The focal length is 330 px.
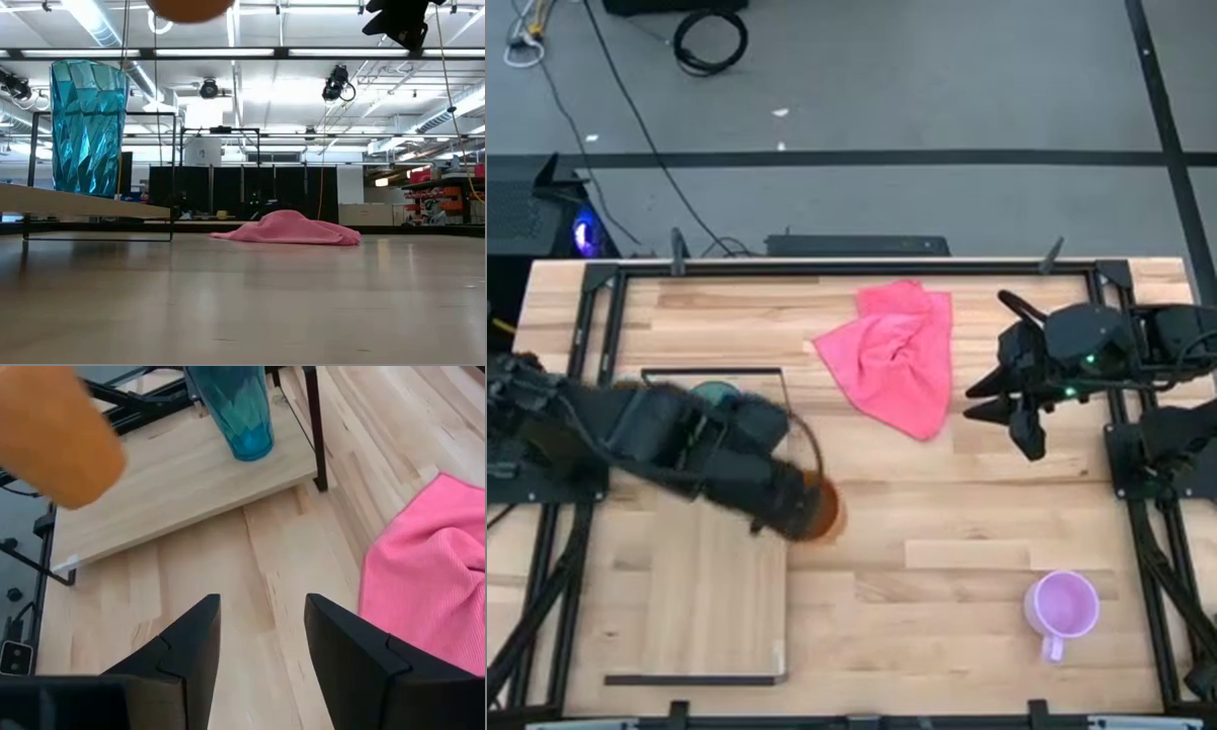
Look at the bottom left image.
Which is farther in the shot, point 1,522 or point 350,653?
point 1,522

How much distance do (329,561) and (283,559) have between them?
0.187 ft

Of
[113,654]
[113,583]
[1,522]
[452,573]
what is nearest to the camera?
[452,573]

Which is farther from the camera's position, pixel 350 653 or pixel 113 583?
pixel 113 583

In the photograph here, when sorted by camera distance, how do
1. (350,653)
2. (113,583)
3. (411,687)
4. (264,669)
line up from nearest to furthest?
(411,687), (350,653), (264,669), (113,583)

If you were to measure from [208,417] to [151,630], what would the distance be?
13.70 inches

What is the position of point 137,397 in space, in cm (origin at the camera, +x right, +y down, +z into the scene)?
(-19.6, -28.1, 60.8)

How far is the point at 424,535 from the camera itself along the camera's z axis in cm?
36.4

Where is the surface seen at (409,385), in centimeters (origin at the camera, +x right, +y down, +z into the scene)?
(25.7, -25.1, 50.5)

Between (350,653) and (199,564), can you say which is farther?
(199,564)

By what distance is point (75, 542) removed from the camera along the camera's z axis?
1.553 feet

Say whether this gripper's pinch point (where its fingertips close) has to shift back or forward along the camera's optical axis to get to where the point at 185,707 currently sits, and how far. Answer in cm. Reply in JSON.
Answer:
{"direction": "back", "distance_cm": 5.2}

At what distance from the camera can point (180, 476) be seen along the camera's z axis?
1.576 ft

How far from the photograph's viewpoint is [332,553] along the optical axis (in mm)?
402

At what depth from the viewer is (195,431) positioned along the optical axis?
1.731 ft

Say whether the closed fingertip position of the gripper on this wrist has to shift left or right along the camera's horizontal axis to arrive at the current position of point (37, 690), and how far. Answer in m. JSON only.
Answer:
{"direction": "left", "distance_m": 0.030}

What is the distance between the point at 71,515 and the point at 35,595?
5.39 inches

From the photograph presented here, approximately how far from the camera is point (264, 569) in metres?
0.415

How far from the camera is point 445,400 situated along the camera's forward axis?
47.1 cm

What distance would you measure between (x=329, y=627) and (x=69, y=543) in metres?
0.480

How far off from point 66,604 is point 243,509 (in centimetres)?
29.7

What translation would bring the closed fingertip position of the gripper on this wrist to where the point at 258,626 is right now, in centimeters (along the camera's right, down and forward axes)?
(1.0, 7.2, 27.2)

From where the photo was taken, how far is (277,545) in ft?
1.406

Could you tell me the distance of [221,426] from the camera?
1.359 feet

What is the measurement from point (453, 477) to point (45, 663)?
583 mm

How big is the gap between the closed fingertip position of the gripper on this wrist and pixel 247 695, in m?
0.274

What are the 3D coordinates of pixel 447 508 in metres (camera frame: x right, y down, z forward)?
(0.238, -0.046, 0.382)
